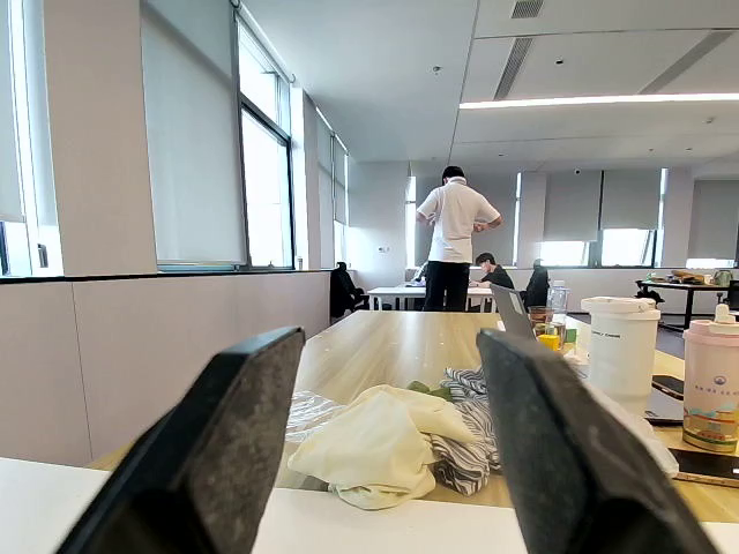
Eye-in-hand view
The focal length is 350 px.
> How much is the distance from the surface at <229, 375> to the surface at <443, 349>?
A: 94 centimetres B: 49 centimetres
A
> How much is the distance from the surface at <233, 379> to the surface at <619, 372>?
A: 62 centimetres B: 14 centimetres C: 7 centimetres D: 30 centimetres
A
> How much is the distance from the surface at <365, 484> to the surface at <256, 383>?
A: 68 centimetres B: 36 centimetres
B
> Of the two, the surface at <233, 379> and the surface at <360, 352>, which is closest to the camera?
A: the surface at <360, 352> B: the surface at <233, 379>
B
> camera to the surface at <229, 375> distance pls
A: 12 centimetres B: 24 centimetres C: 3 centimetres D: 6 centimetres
D
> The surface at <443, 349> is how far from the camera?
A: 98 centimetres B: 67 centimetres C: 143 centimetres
A
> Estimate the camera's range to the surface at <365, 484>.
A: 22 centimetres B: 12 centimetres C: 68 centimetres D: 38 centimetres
D
